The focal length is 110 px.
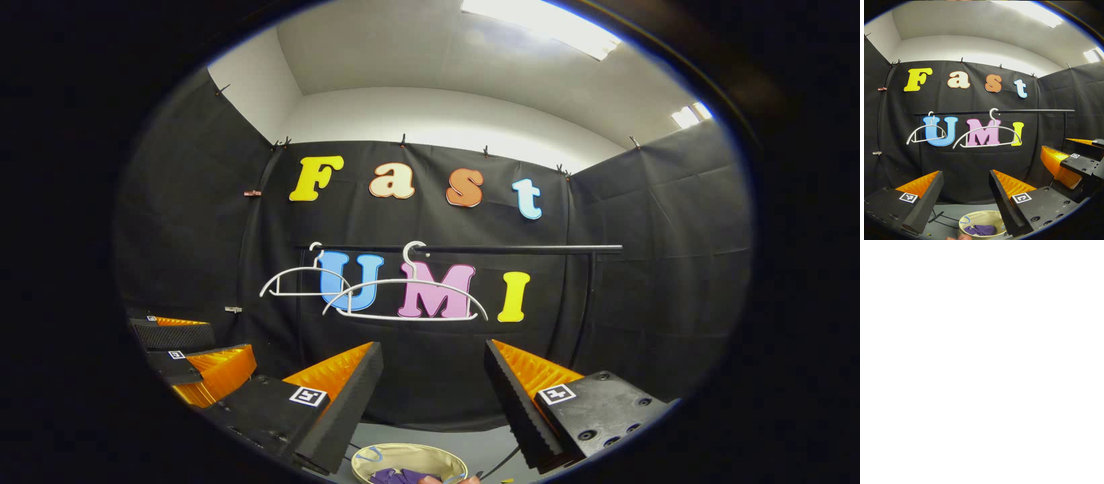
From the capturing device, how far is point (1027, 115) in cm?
119.4

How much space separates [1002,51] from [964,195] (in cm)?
251.4

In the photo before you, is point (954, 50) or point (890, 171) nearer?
point (890, 171)

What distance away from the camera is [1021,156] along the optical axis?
1.14 meters

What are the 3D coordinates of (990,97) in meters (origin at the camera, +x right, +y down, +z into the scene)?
(0.069, -0.263, 1.098)

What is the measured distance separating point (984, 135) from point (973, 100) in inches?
15.59

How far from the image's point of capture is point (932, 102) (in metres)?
0.90

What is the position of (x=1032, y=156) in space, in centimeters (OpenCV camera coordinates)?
(62.7, 51.0, 119.4)

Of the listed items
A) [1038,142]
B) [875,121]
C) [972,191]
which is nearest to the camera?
[875,121]

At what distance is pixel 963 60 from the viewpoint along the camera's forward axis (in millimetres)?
1102

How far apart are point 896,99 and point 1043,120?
1656 mm

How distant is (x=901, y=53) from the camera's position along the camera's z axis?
39.21 inches

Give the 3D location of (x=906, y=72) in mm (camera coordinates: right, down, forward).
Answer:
(-803, -600, 816)

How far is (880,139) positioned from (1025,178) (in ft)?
5.93

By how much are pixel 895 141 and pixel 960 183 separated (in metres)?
0.82

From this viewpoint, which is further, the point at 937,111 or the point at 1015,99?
the point at 1015,99

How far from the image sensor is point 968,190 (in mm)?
916

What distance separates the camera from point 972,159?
0.95 meters

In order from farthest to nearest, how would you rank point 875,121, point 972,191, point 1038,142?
point 1038,142 > point 972,191 > point 875,121

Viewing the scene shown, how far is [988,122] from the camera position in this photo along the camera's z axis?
3.385 ft

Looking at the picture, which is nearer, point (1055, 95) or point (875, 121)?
point (875, 121)

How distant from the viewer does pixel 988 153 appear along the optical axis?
100.8 centimetres

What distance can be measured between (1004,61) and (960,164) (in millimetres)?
1830
